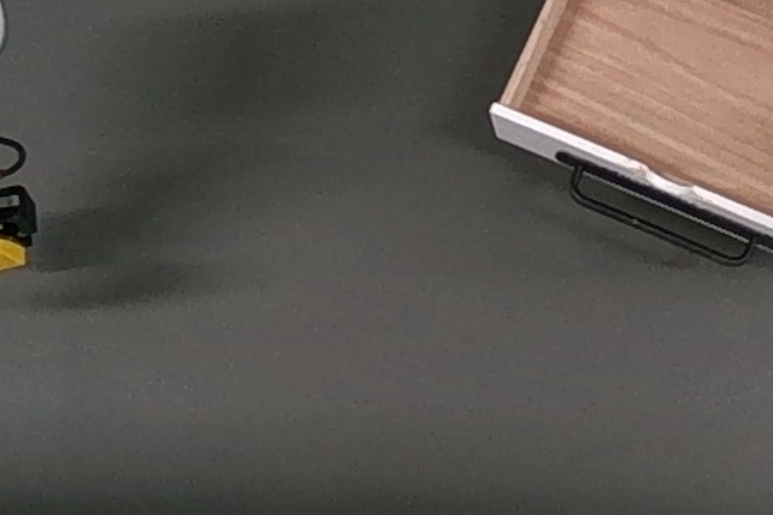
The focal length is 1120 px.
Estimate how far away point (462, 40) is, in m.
1.161
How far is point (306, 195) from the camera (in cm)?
110.8
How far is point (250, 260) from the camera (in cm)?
108.7
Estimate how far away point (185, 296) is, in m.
1.073
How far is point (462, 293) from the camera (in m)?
1.067
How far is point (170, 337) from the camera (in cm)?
106.1
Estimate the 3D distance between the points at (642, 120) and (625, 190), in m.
0.081
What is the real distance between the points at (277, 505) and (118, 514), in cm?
14.4
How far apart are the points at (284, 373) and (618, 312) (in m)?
0.319
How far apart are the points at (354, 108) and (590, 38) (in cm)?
26.5
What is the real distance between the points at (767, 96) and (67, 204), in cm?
68.4
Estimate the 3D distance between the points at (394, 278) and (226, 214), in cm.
18.2
